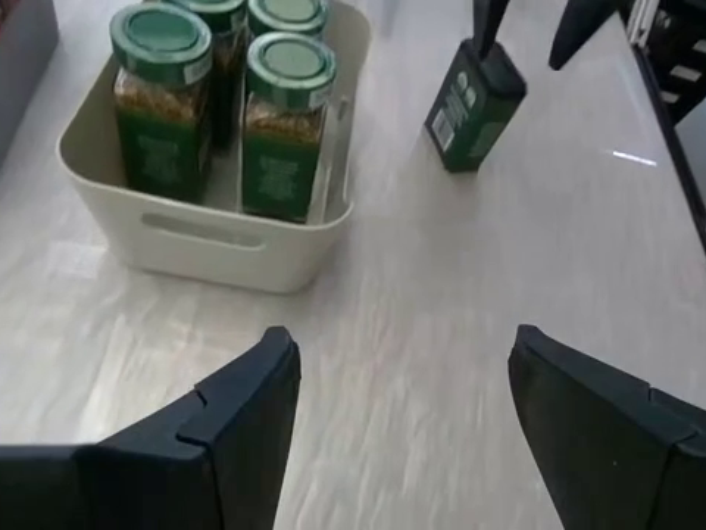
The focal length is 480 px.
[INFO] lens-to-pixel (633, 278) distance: 38.2 cm
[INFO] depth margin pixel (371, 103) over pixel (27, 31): 10.7 cm
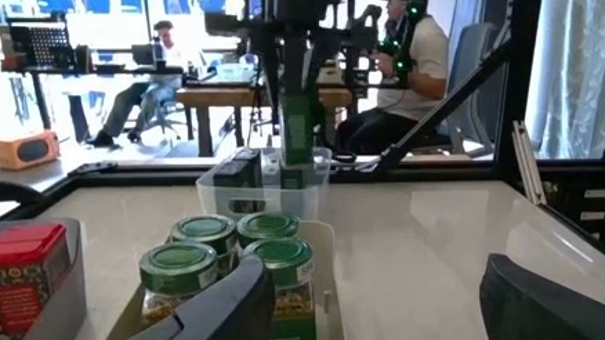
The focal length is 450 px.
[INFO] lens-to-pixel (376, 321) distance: 38.2 cm
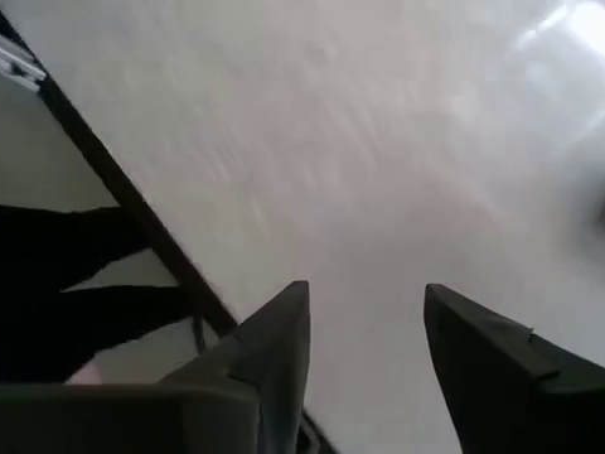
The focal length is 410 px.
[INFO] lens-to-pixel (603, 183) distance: 17.5 cm
